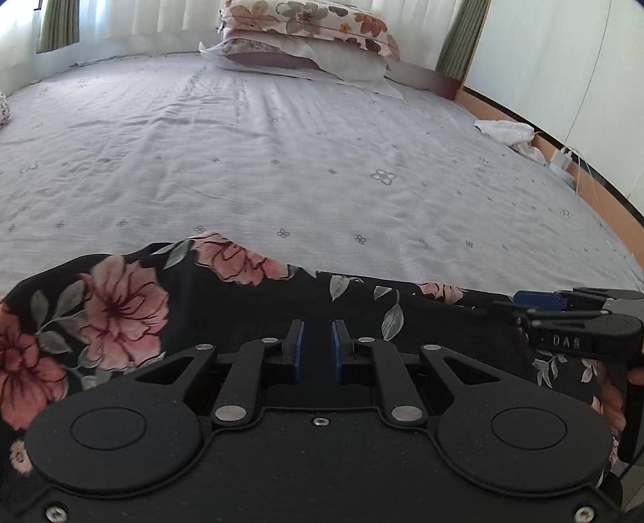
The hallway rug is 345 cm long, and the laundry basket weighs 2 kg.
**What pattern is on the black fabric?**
It has pink flowers with grey-green leaves.

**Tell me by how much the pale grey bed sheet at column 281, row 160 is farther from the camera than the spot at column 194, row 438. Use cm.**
38 centimetres.

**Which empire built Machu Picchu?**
The Inca Empire built Machu Picchu.

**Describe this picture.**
A black gripper is in front of a black floral fabric on a bed with a pale sheet and stacked pillows, with another black gripper device held by a hand at the right.

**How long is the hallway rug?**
The hallway rug is 345 cm long.

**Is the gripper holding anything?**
No, its jaws are open and nothing is gripped between them.

